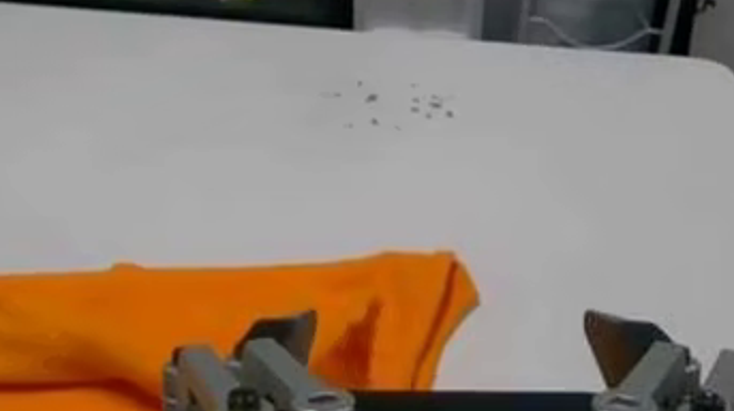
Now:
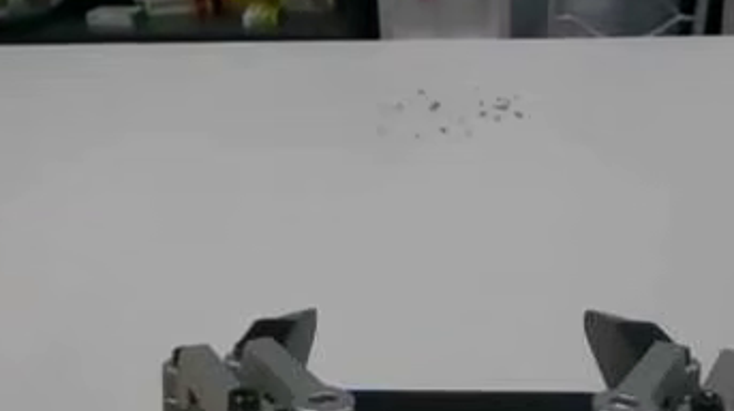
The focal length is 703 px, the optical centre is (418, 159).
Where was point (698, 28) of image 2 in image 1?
[665, 43]
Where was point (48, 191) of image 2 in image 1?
out of view
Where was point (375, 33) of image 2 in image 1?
[348, 20]
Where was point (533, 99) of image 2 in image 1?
[467, 101]
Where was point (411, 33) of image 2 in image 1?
[384, 23]
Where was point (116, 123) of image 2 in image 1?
[60, 88]
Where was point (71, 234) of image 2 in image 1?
out of view
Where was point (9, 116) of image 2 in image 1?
out of view
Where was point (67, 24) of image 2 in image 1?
out of view
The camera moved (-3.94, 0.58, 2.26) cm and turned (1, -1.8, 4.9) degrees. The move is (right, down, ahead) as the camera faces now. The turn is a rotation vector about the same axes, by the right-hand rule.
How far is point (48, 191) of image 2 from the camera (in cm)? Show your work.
Same point in image 1: out of view, so can't triangulate
Estimated depth ≈ 49.7 cm
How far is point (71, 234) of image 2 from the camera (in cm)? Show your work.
Same point in image 1: out of view, so can't triangulate
Estimated depth ≈ 45.1 cm
